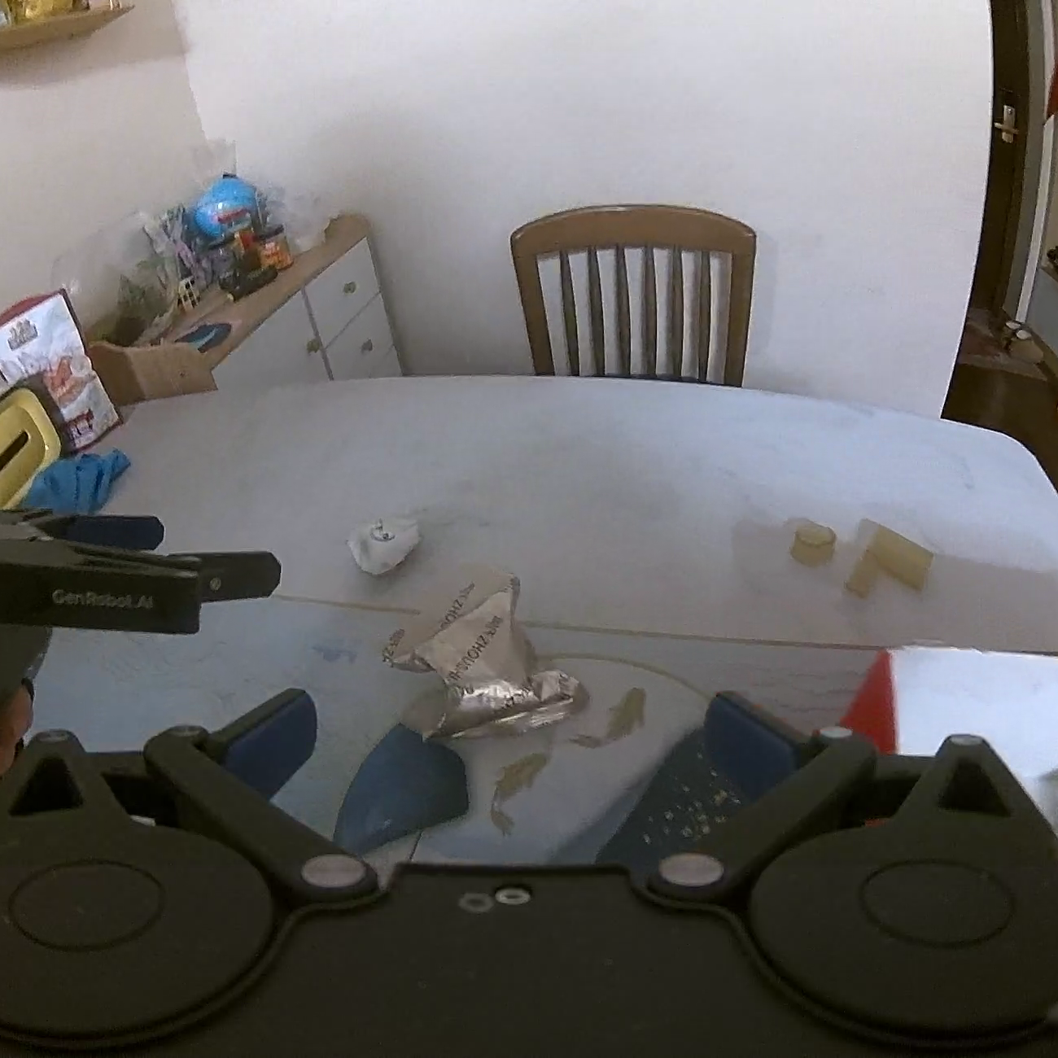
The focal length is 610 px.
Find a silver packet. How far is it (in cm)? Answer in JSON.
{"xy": [470, 640], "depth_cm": 32.7}
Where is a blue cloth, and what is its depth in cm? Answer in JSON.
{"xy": [72, 487], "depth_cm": 55.7}
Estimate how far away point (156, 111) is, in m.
0.82
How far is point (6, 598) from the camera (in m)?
0.14
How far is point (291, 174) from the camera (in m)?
1.05
